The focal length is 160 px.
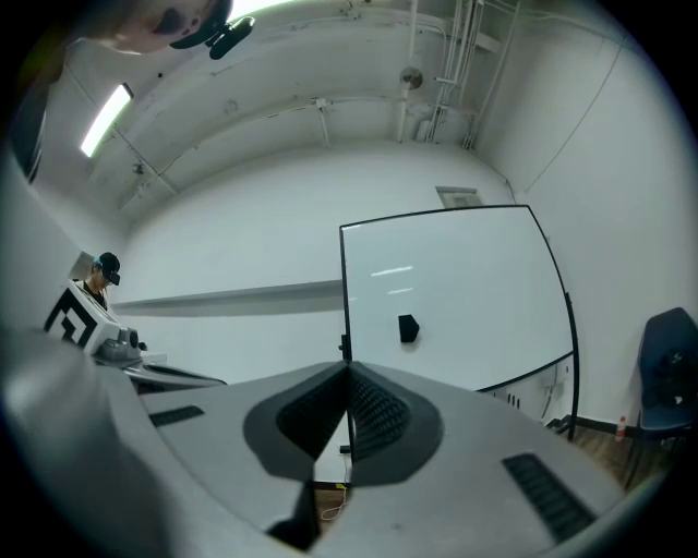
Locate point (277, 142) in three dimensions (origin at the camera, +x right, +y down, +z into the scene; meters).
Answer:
(-0.821, -1.555, 1.453)

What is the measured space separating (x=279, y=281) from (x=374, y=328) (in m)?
0.65

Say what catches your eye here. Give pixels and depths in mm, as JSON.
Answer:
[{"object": "whiteboard", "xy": [480, 284], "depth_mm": 635}, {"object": "eraser", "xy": [409, 328], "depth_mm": 626}]

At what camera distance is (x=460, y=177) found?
1294 mm

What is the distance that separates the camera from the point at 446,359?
577 millimetres

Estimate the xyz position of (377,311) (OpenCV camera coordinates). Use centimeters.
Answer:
(12.1, 13.9, 70.4)

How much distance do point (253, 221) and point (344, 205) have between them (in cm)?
74.0

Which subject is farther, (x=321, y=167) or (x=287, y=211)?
(x=321, y=167)

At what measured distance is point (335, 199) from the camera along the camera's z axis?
121.0cm

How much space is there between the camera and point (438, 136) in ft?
4.81

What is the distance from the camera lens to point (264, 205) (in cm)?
124.2

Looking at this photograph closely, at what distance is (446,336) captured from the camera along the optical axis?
1.991 ft

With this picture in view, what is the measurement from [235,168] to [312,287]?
1913mm

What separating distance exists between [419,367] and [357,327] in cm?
31.0

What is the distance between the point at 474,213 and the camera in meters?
0.74

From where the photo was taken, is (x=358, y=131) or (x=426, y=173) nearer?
(x=426, y=173)

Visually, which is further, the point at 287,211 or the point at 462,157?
the point at 462,157

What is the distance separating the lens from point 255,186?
1.36m
